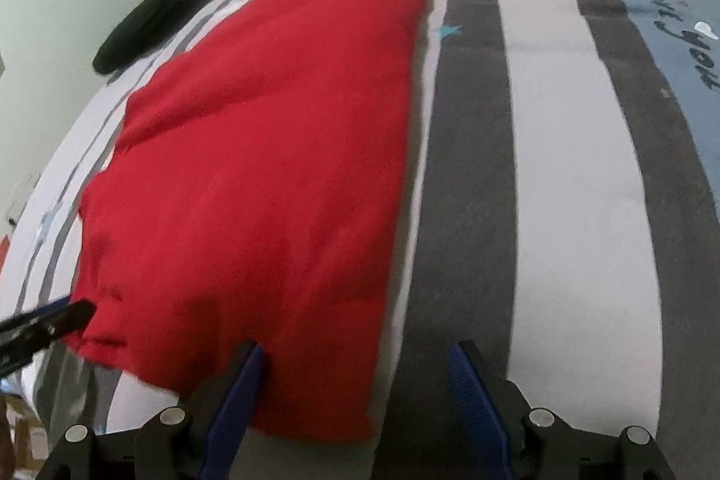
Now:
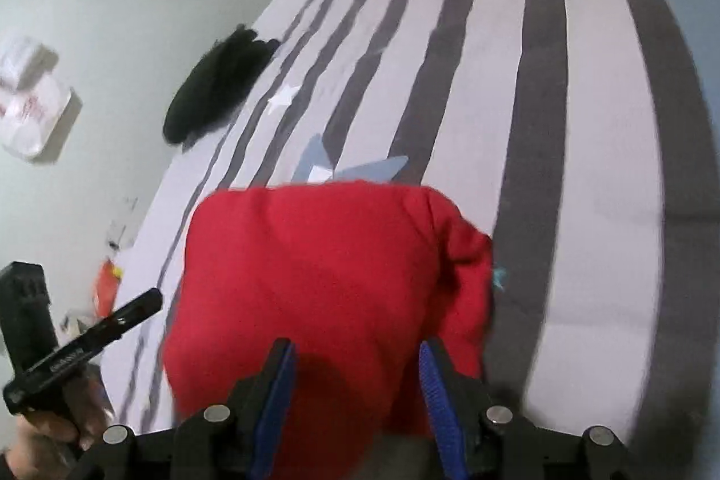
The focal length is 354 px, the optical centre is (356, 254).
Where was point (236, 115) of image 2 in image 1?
[172, 38]
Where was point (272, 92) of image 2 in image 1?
[217, 12]
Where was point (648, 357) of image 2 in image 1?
[599, 60]
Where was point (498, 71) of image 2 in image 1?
out of view
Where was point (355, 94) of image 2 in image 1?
out of view
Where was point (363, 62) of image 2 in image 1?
out of view
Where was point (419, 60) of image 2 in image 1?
out of view
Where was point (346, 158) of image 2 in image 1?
hidden
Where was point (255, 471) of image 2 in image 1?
on the gripper
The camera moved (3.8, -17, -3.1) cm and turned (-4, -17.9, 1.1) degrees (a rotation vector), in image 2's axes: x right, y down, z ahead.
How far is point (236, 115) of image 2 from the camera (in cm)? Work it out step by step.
In image 1: (172, 38)
Lens distortion: too large to triangulate
Estimated depth ≈ 54.5 cm
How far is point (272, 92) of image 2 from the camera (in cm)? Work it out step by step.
In image 1: (217, 12)
Lens distortion: too large to triangulate
Estimated depth ≈ 48.5 cm
